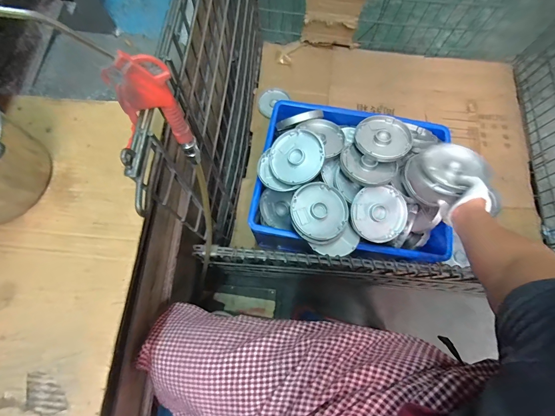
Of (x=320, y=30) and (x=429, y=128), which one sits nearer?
(x=429, y=128)

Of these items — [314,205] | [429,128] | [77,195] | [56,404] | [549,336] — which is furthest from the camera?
[429,128]

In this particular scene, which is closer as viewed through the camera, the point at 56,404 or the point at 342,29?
the point at 56,404

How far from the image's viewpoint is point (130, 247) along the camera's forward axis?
0.338 m

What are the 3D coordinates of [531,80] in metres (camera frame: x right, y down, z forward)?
(1.119, -0.564, 1.247)

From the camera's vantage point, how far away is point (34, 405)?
295 millimetres

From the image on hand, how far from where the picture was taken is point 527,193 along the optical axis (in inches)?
43.27

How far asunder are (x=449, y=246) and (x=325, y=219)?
331mm

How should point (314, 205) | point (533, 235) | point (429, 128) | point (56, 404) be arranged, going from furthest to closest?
point (533, 235) → point (429, 128) → point (314, 205) → point (56, 404)

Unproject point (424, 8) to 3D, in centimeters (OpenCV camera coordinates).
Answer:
(54.9, -74.7, 105.9)

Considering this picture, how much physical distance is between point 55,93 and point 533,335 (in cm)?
60.5

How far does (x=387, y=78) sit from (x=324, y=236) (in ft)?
2.844

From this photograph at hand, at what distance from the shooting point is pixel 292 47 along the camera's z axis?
121.1 centimetres

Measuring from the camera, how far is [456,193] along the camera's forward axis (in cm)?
59.1

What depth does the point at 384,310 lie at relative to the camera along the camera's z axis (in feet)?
3.533

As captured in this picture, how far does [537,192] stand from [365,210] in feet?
2.933

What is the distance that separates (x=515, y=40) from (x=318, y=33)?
0.814 meters

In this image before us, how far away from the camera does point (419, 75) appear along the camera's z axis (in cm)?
117.6

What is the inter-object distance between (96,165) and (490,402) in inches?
18.26

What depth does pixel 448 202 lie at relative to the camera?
60.3 centimetres

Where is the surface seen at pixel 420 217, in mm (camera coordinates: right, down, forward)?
(398, 27, 787)

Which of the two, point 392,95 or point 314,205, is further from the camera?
point 392,95

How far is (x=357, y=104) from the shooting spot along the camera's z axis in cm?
120.5
